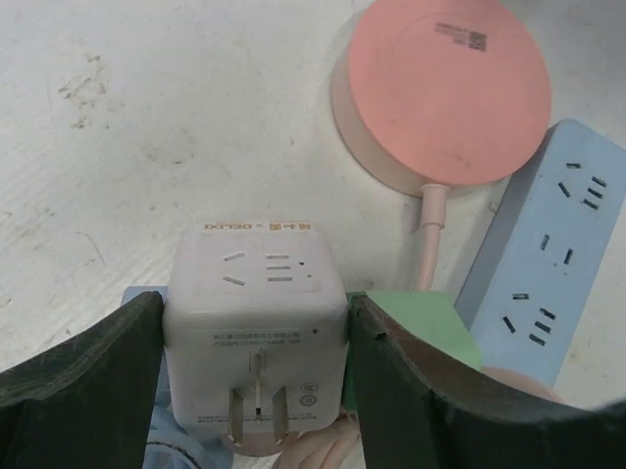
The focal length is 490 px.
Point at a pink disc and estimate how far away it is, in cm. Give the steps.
Pixel: (440, 85)
Endpoints: (332, 101), (544, 67)
Size in pixels = √((544 - 332)² + (101 - 67)²) = 215 px
Real size ≈ 10.3 cm
Depth = focal length × real size / size in pixels = 490 × 10.3 / 215 = 23.5 cm
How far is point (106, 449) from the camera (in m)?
0.096
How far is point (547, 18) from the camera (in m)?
0.270
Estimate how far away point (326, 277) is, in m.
0.148
